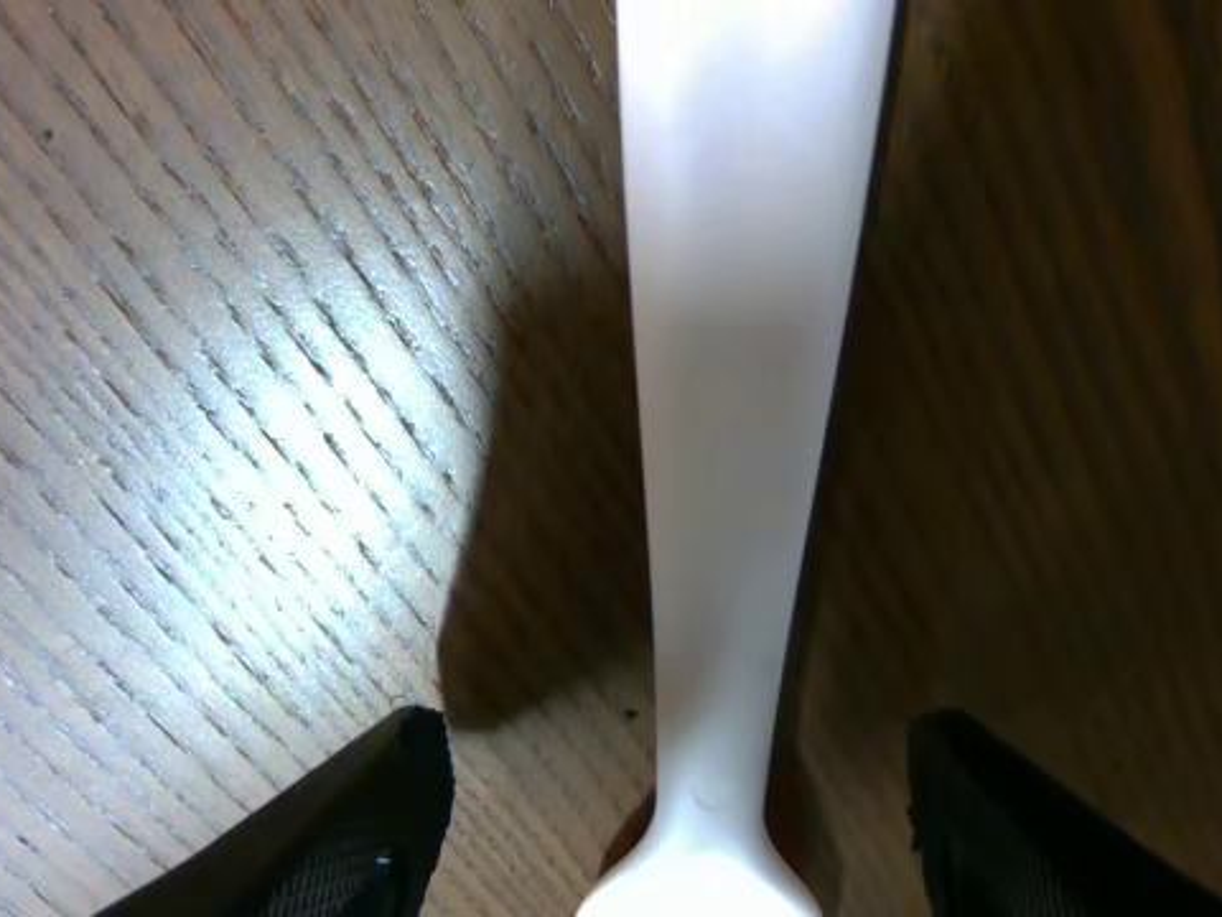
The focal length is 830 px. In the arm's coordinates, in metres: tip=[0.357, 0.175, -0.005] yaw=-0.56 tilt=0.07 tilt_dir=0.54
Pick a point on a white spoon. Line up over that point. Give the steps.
White spoon: pixel (752, 75)
Spot straight below the gripper: (657, 753)
Gap right in the image ~ 0.008 m
Gap up in the image ~ 0.071 m
Image right, in the arm's axes = (cos(yaw), sin(yaw)) = (cos(-0.56), sin(-0.56)) = (0.847, -0.531)
Image up, in the arm's axes = (-sin(yaw), cos(yaw)) = (0.531, 0.847)
Move = gap right * image right + gap up * image up = 0.008 * (0.847, -0.531) + 0.071 * (0.531, 0.847) = (0.044, 0.056) m
New position = tip + move = (0.357, 0.175) + (0.044, 0.056) = (0.401, 0.231) m
Length of the move = sqrt(0.044**2 + 0.056**2) = 0.071 m
Lined up already (within 0.02 m)? 0.071 >= 0.02, so no
